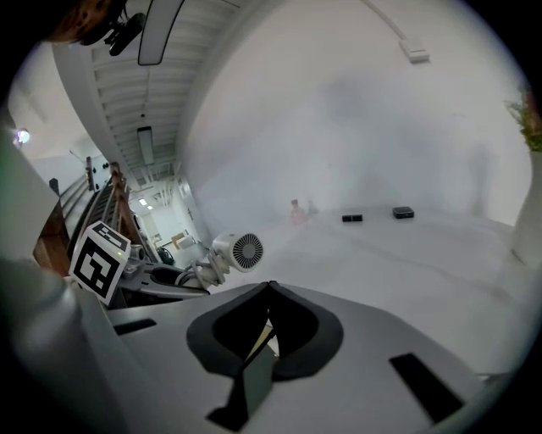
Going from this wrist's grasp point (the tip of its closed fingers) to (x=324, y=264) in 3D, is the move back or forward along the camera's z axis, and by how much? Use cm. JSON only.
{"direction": "forward", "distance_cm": 16.7}

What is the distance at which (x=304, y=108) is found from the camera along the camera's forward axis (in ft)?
1.533

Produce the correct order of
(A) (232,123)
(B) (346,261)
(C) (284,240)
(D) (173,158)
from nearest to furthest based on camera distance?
1. (B) (346,261)
2. (C) (284,240)
3. (A) (232,123)
4. (D) (173,158)

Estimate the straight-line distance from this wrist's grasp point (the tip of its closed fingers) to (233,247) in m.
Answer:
0.105

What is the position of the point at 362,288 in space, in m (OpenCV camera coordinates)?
(0.157, 0.119, 0.176)

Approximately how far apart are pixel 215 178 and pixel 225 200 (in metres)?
0.268

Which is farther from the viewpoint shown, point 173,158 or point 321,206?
point 173,158

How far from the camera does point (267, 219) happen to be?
37.84 inches

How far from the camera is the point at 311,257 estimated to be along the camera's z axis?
317mm

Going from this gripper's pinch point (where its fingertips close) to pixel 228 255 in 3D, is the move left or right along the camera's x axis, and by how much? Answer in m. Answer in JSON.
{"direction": "left", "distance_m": 0.060}

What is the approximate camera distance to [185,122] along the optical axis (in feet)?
4.509

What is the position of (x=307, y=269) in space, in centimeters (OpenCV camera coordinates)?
(8.6, 11.6, 27.5)

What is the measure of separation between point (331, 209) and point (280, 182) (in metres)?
0.329

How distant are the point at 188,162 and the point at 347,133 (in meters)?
2.161

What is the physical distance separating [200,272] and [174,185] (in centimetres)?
385.8

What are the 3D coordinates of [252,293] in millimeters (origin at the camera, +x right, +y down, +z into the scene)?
(-13, 56, 88)

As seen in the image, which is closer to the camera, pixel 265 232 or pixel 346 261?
pixel 346 261

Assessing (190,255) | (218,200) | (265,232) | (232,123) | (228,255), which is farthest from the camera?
(190,255)

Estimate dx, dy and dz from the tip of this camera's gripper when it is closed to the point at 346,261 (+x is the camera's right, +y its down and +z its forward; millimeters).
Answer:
(178, 42, 147)

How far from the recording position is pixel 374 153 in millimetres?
371

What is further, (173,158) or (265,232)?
(173,158)

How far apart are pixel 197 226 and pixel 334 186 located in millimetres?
2911

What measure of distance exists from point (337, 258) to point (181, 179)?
2997 millimetres

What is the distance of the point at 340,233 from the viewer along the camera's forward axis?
14.80 inches

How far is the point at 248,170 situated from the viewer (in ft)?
2.927

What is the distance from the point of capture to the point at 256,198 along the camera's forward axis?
95.4cm

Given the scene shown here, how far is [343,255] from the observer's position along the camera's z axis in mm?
276
